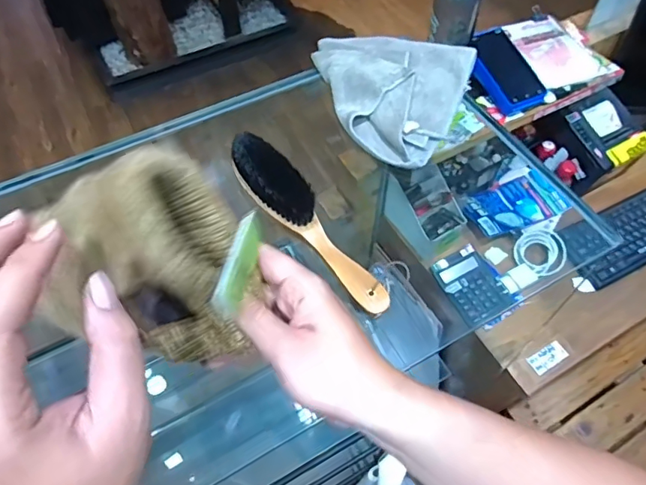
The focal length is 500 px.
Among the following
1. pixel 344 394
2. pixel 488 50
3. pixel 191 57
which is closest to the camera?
pixel 344 394

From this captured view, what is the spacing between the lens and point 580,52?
3.102 ft

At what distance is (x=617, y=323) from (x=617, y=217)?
0.710 ft

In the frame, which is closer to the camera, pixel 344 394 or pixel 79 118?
pixel 344 394

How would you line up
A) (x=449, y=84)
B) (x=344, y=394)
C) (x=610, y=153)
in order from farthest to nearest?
(x=610, y=153), (x=449, y=84), (x=344, y=394)

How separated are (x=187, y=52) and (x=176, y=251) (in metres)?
2.621

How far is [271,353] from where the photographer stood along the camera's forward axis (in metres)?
0.333

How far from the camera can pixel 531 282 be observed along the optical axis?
3.088ft

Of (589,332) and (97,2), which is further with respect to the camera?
(97,2)

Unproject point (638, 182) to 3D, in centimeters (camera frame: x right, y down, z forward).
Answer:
(79.7, -15.1, 124.3)

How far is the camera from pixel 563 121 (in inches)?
40.27

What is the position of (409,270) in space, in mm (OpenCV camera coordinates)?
(183, 60, 1047)

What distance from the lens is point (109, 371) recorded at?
0.239 m

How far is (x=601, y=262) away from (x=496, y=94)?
0.402 m

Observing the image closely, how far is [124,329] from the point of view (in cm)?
24.5

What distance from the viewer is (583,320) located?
3.087ft

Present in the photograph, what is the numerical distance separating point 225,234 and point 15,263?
142 millimetres

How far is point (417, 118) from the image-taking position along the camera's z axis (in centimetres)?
59.0

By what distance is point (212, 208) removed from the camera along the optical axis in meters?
0.327

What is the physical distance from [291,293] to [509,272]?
0.696 metres

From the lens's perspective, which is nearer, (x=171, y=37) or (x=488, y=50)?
(x=488, y=50)

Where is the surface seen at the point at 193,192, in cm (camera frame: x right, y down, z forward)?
(-8.2, -3.2, 32.0)

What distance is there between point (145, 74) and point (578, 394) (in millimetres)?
2419
